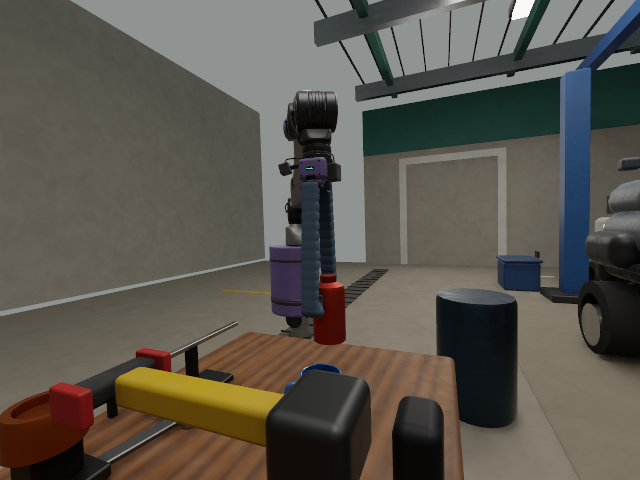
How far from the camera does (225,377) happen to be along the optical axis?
0.814 metres

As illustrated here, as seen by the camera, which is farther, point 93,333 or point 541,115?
point 541,115

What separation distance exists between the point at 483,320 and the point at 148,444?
175.7 cm

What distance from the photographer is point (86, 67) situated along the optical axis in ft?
20.140

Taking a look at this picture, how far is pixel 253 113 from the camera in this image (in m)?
11.567

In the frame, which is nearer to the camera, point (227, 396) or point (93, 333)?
point (227, 396)

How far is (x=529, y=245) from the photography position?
797.1 centimetres

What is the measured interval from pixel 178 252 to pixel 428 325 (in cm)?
696.3

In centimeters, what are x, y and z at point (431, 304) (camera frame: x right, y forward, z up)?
(169.8, 457.2, -98.2)

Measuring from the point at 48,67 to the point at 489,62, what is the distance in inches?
371.48

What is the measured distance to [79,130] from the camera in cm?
600.9

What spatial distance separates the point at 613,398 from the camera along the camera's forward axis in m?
2.054

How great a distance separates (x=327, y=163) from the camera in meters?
0.630

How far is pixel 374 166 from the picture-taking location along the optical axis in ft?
30.863

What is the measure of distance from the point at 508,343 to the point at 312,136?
5.988ft

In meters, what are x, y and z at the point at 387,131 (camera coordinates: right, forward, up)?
(2.061, 9.171, 3.313)

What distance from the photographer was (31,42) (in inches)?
209.38

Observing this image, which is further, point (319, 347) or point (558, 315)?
point (558, 315)

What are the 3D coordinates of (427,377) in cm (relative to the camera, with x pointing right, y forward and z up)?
(29.3, 81.8, -37.5)

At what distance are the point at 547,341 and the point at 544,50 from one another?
23.895ft

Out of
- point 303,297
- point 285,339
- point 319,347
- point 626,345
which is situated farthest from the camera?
point 626,345

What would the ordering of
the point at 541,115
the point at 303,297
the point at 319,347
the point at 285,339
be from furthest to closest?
1. the point at 541,115
2. the point at 285,339
3. the point at 319,347
4. the point at 303,297

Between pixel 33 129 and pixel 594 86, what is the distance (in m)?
12.021
